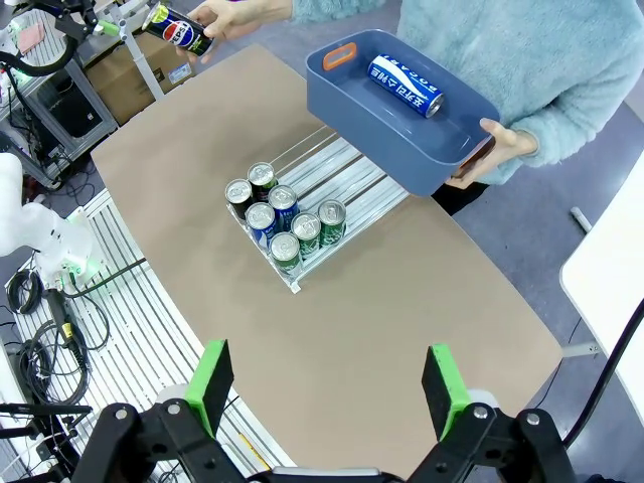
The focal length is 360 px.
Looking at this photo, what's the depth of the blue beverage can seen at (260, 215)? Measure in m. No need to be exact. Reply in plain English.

The blue beverage can seen at (260, 215) lies at roughly 0.63 m from the camera.

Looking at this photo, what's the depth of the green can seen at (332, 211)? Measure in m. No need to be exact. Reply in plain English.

The green can seen at (332, 211) lies at roughly 0.64 m from the camera.

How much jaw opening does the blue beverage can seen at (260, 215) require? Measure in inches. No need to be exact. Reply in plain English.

The estimated width of the blue beverage can seen at (260, 215) is 2 in.

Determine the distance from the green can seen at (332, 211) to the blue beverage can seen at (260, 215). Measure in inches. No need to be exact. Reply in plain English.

The distance separating the green can seen at (332, 211) and the blue beverage can seen at (260, 215) is roughly 5 in.

